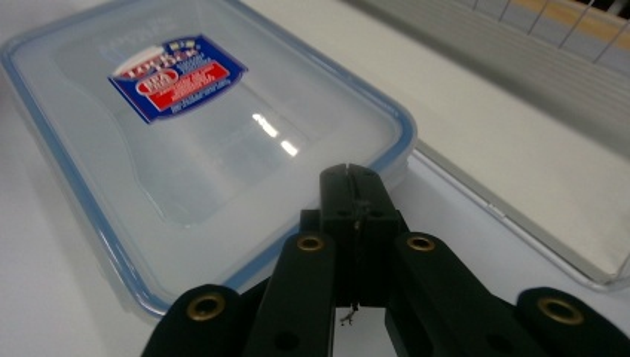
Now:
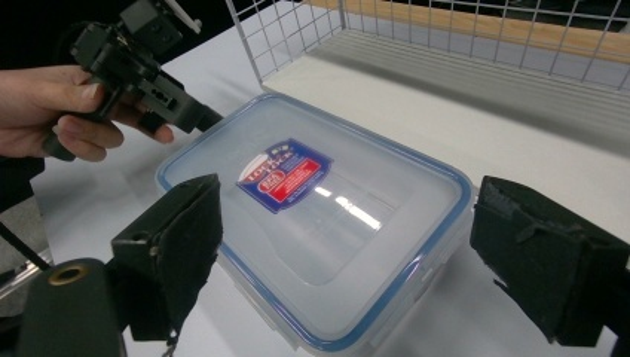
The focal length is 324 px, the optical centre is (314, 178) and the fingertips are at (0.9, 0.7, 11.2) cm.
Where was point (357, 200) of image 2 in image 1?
[265, 122]
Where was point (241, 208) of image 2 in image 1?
[104, 110]
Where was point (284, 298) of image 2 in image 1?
[126, 236]
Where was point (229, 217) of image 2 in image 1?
[84, 119]
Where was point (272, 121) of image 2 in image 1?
[185, 10]
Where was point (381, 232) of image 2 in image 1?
[284, 168]
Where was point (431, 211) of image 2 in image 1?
[357, 151]
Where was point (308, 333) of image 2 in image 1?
[144, 290]
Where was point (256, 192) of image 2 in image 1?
[132, 93]
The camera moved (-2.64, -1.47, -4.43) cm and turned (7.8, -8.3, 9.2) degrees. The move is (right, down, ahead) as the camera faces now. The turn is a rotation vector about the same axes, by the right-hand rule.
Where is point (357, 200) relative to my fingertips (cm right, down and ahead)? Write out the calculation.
Same point in image 1: (265, 122)
Lens distortion: small
Without the rotation = (265, 122) rotated by (-7.8, 8.3, -9.2) degrees = (308, 172)
Disparity in x = 308 - 357 = -49 px
Pixels from centre = 308 - 314 = -6 px
Depth = (focal length · move right - pixels from centre · move ahead) / disparity = (324 · (-2.64) - (-6) · (-4.43)) / (-49) = (-855.36 - 26.58) / (-49) = -881.94 / (-49) = 18.0 cm
Right of the camera = (x - centre x) · depth / focal length = (357 - 314) · 18.0 / 324 = 2.4 cm
Down from the camera = (y - centre y) · depth / focal length = (200 - 178) · 18.0 / 324 = 1.2 cm
Offset = (right, down, depth) - fingertips = (2.4, 1.2, 18.0) - (0.9, 0.7, 11.2) = (1.5, 0.5, 6.8) cm
Would the fingertips close on that exact spot? no
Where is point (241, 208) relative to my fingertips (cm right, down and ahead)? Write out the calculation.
Same point in image 1: (104, 110)
Lens distortion: small
Without the rotation = (104, 110) rotated by (-7.8, 8.3, -9.2) degrees = (163, 186)
Disparity in x = 163 - 241 = -78 px
Pixels from centre = 163 - 314 = -151 px
Depth = (focal length · move right - pixels from centre · move ahead) / disparity = (324 · (-2.64) - (-151) · (-4.43)) / (-78) = (-855.36 - 668.93) / (-78) = -1524.29 / (-78) = 19.5 cm
Right of the camera = (x - centre x) · depth / focal length = (241 - 314) · 19.5 / 324 = -4.4 cm
Down from the camera = (y - centre y) · depth / focal length = (208 - 178) · 19.5 / 324 = 1.8 cm
Offset = (right, down, depth) - fingertips = (-4.4, 1.8, 19.5) - (0.9, 0.7, 11.2) = (-5.3, 1.1, 8.3) cm
Would the fingertips close on that exact spot? no
